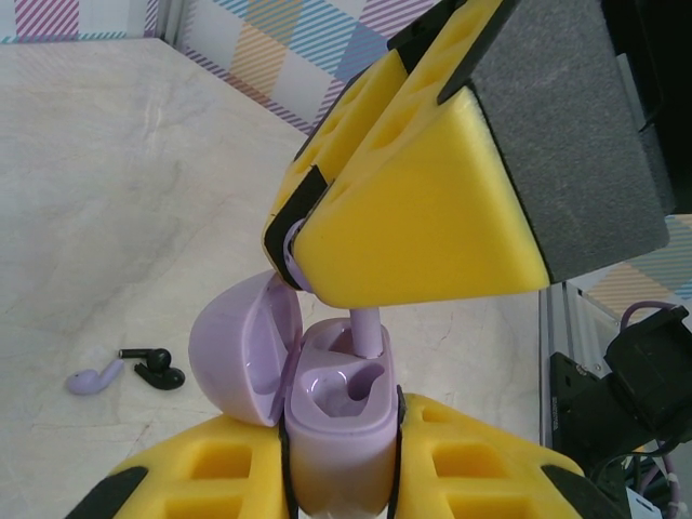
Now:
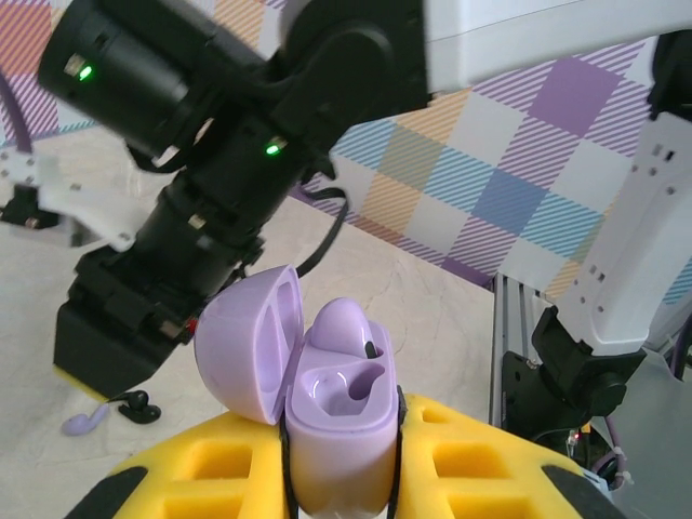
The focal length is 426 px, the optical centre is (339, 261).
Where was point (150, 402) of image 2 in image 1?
[173, 365]
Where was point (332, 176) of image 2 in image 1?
moved
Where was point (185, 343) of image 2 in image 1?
hidden
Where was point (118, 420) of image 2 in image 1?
[133, 381]
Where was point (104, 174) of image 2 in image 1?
[128, 93]
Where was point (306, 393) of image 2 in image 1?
moved
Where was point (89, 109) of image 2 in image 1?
moved
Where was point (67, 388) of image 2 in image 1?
[75, 334]
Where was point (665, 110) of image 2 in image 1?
out of view
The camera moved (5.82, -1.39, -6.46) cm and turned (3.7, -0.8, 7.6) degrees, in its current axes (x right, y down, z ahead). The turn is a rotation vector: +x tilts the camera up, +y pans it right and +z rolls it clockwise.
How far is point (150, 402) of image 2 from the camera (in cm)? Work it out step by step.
Match in image 1: (173, 365)
Lens distortion: small
With the camera's turn undone = (173, 365) rotated by (-3.7, 0.8, -7.6) degrees = (194, 415)
Shift in x = 194 − 150 = 44 px
Pixels from centre = 194 − 339 = -145 px
Depth = (focal length × move right − pixels from centre × move ahead) / shift = (426 × 5.82 − (-145) × (-6.46)) / 44 = (2479.32 − 936.7) / 44 = 1542.62 / 44 = 35.1 cm
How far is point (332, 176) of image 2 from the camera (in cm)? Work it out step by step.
Match in image 1: it moved, so can't triangulate
Depth ≈ 24.0 cm
